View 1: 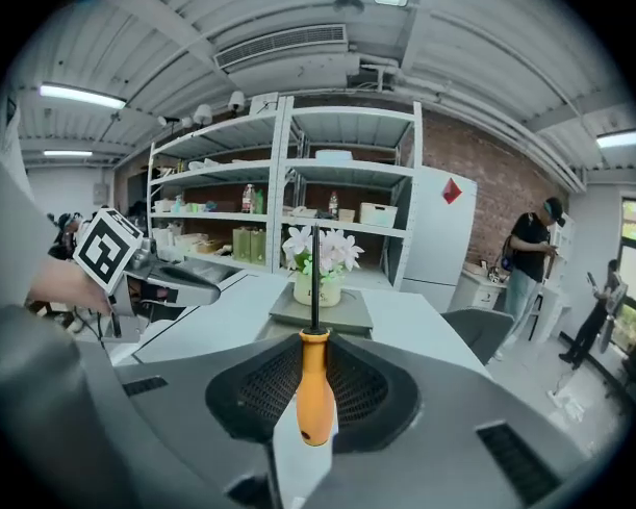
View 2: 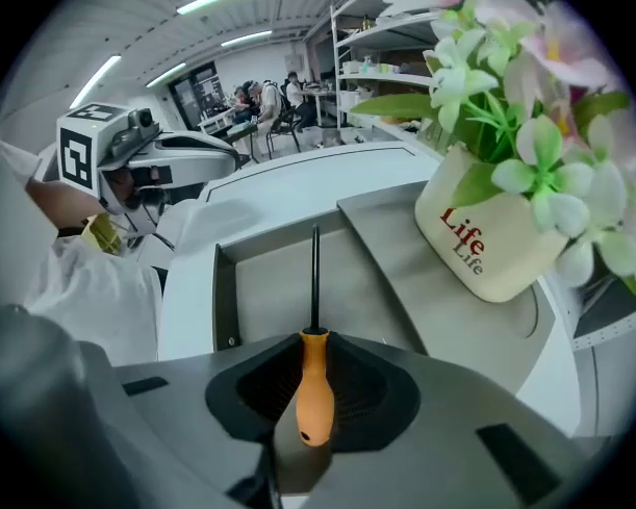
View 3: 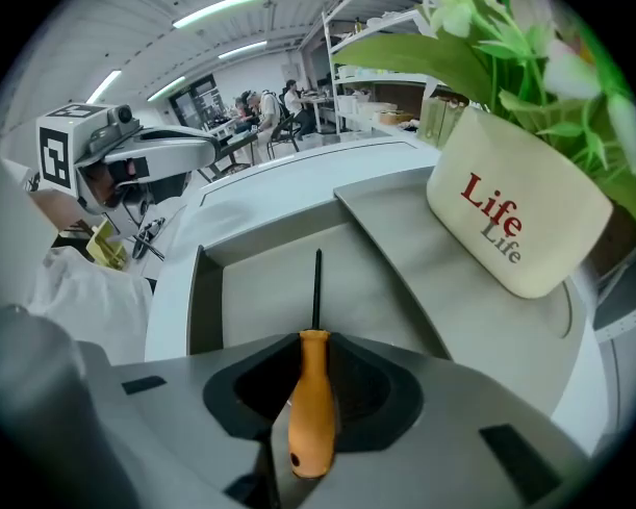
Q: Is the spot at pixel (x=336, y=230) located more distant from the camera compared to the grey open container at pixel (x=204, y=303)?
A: Yes.
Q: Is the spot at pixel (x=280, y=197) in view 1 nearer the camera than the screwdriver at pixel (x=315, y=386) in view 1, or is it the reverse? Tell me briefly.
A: Should be the screwdriver at pixel (x=315, y=386) in view 1.
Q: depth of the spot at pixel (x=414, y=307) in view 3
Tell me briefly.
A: I'd say 10.7 cm.
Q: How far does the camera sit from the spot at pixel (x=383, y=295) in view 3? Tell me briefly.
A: Somewhere near 11.8 cm.
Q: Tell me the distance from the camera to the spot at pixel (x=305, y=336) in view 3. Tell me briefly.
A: That's 10.1 cm.
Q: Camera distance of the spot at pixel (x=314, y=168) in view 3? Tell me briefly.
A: Depth: 27.7 cm.
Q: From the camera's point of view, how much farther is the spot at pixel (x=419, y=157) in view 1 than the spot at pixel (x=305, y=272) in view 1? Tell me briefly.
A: 55.5 cm farther.
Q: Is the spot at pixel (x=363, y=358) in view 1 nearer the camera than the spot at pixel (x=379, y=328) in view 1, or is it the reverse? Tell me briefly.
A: Going with the spot at pixel (x=363, y=358) in view 1.
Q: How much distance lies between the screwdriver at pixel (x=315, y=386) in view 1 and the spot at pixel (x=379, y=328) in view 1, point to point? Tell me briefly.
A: approx 35.4 cm
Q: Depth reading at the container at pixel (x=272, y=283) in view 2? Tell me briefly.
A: Close to 16.3 cm.
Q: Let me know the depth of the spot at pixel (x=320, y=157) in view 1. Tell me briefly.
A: Around 99.7 cm.
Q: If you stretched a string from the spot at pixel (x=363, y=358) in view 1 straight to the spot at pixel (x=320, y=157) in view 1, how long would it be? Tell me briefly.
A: My estimate is 117.6 cm.
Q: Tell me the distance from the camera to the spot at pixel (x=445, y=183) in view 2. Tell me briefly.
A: That's 9.3 cm.
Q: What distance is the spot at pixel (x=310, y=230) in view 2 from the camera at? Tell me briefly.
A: Depth: 18.2 cm.
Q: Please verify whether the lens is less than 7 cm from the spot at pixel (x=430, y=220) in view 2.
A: No.
